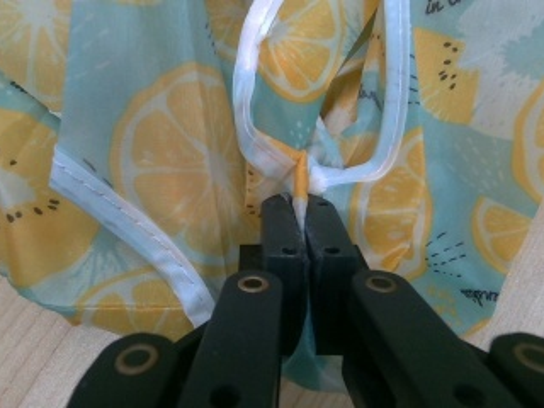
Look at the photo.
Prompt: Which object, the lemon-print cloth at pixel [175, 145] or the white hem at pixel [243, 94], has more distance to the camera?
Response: The white hem

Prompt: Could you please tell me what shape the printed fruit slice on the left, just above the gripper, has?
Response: The printed fruit slice is round.

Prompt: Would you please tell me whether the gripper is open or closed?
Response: Closed, pinching the fabric

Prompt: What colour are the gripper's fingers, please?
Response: Black

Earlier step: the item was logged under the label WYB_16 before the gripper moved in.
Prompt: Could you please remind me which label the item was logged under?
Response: WYB_16

